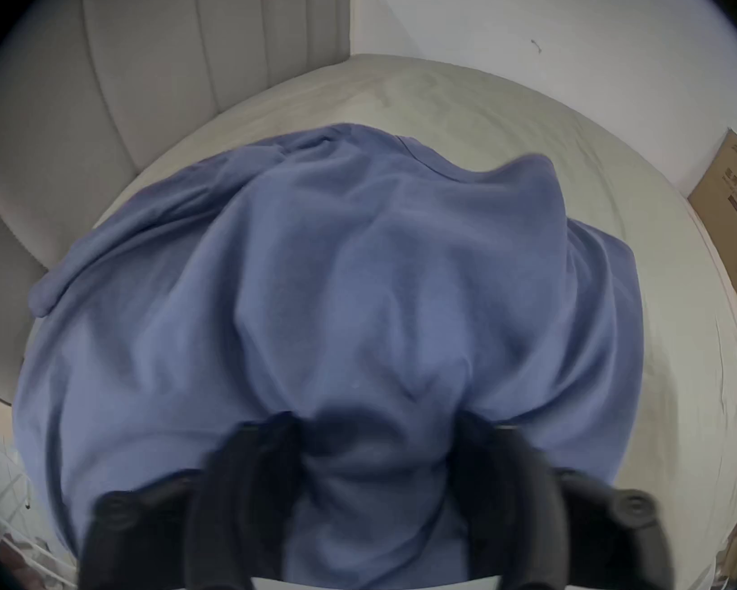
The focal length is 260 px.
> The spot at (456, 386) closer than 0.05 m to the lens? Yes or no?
No
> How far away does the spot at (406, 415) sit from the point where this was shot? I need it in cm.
11.3 cm
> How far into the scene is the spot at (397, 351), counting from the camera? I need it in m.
0.126 m
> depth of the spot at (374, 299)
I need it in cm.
13.4 cm
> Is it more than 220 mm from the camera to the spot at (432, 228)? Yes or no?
No
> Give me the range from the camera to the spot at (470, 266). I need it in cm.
13.5 cm
